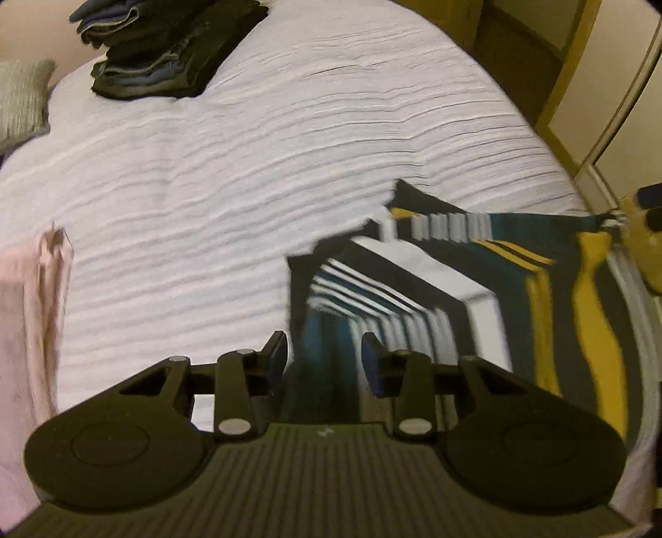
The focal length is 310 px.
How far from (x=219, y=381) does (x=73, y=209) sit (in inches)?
16.44

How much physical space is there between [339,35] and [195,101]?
0.870ft

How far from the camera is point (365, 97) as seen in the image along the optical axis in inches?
13.08

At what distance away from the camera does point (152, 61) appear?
1.125 feet

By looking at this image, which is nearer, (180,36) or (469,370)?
(469,370)

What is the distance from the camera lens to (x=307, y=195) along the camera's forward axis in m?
0.281

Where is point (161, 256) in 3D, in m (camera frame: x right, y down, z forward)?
(-0.167, -0.017, 0.270)

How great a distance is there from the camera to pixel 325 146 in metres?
0.303

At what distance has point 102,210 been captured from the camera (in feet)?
0.995

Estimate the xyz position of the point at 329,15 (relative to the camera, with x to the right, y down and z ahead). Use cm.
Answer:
(-0.3, -52.3, 45.7)

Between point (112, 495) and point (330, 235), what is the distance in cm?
24.2

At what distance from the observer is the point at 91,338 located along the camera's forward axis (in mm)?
240

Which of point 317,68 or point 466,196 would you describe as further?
point 317,68

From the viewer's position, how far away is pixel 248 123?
0.332 m

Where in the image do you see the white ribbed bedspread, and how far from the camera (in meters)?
[256,174], 0.298 meters

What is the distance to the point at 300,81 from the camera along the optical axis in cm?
35.9

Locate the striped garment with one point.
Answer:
[467, 290]

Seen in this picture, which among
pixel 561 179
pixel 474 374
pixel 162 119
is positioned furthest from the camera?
pixel 162 119

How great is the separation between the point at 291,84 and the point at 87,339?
0.398 meters
